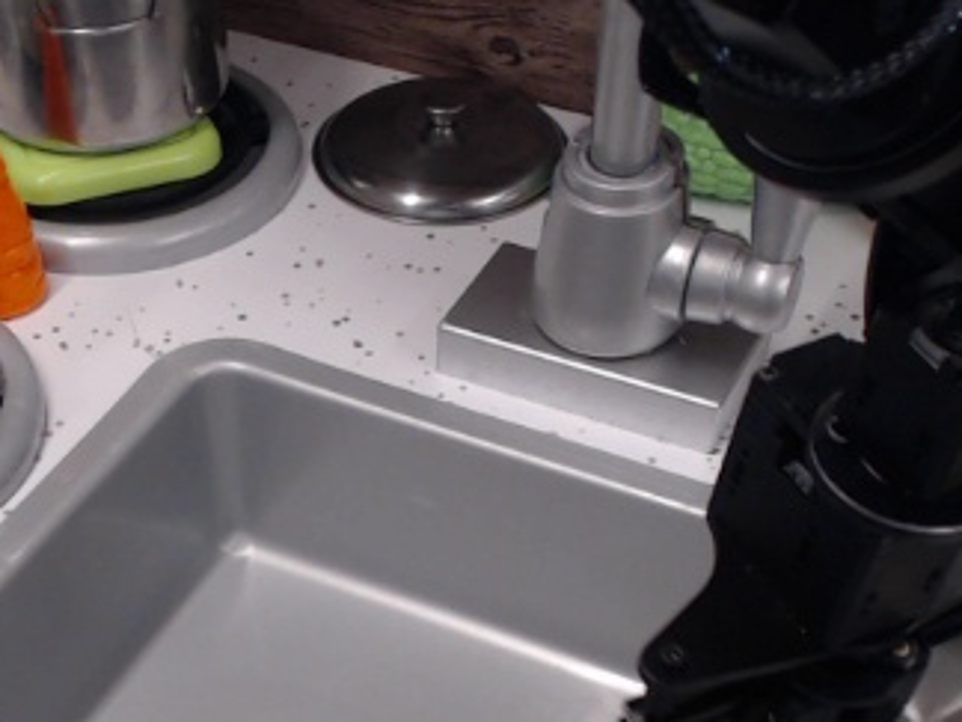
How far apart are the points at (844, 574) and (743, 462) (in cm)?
3.6
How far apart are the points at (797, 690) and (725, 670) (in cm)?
2.6
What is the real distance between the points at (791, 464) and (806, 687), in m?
0.052
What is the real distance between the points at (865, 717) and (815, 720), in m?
0.021
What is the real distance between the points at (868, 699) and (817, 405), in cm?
7.9
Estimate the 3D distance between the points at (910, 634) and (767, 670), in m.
0.037
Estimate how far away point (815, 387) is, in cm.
36.8
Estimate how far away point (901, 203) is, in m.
0.269
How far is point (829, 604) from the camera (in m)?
0.374
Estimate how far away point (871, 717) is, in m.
0.411
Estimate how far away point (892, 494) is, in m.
0.347
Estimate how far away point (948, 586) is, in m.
0.394
